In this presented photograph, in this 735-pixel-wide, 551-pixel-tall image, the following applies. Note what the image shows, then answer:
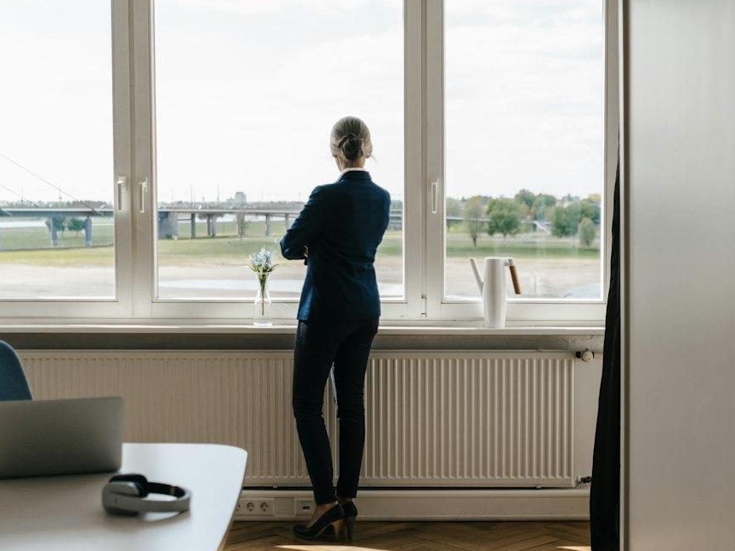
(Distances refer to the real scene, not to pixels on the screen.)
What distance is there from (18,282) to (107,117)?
33.9 inches

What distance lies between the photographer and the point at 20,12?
17.2ft

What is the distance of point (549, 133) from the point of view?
199 inches

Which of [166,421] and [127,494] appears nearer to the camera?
[127,494]

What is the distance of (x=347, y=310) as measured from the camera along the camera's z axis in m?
4.62

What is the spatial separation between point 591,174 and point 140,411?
2262mm

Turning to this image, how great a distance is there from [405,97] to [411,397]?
1.34 metres

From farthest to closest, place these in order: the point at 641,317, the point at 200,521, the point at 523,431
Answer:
the point at 523,431 → the point at 641,317 → the point at 200,521

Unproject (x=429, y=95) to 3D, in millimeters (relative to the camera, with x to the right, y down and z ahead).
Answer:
(284, -806, 5076)

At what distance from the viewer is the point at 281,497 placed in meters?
5.01

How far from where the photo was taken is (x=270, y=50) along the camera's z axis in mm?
5191

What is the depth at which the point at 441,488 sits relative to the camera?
4999mm

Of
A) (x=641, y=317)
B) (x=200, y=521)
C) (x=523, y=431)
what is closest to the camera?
(x=200, y=521)

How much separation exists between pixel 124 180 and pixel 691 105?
10.5 ft

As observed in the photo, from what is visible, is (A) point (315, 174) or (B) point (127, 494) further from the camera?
(A) point (315, 174)

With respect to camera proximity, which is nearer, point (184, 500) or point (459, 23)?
point (184, 500)

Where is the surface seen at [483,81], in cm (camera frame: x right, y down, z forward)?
(53, -87, 508)

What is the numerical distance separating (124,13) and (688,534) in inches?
141

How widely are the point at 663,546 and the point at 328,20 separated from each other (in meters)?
3.11

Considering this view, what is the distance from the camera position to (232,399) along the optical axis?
4999 millimetres

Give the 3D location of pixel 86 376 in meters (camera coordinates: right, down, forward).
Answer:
(-1.22, 0.44, 5.06)

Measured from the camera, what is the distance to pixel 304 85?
5173 mm

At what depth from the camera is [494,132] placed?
5086 mm
